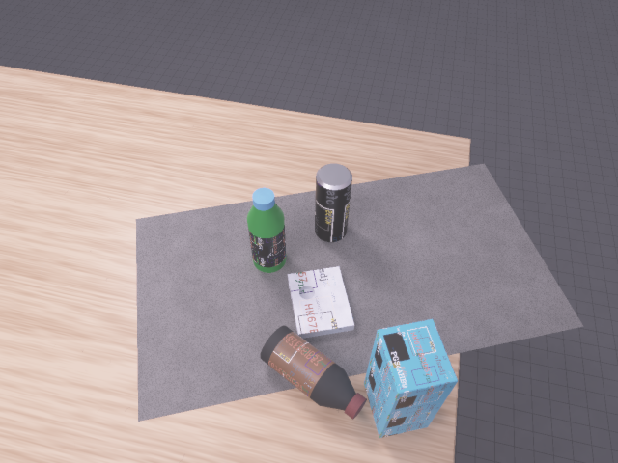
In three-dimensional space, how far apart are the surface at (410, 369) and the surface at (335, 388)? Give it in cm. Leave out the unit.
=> 13
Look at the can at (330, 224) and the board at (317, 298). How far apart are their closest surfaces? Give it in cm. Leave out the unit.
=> 5
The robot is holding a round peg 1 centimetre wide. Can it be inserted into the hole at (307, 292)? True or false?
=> true
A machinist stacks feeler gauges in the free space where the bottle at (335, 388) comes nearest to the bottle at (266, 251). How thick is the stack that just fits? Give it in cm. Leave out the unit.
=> 11
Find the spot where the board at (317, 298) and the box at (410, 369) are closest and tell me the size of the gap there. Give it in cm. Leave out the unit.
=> 8
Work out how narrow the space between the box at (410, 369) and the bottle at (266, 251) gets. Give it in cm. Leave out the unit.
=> 22
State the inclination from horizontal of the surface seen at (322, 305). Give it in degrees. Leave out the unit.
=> 0
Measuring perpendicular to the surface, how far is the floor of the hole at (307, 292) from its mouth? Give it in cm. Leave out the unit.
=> 1
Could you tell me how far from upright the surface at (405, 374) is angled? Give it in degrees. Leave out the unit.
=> 90
